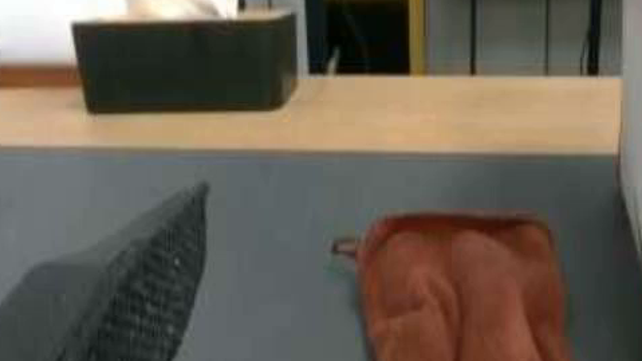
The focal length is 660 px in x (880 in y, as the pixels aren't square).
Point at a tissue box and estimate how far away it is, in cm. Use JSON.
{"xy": [203, 63], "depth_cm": 74.5}
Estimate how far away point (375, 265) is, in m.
0.37
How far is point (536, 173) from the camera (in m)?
0.56
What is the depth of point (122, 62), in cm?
74.3
